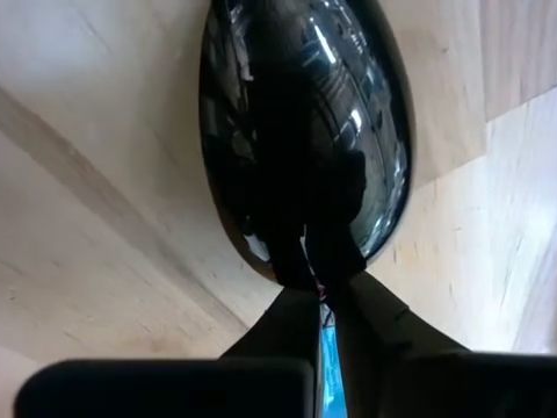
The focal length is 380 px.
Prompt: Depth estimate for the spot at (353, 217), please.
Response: 79 mm

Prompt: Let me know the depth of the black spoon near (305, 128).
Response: 69 mm

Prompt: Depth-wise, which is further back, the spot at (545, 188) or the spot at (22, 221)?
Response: The spot at (545, 188)

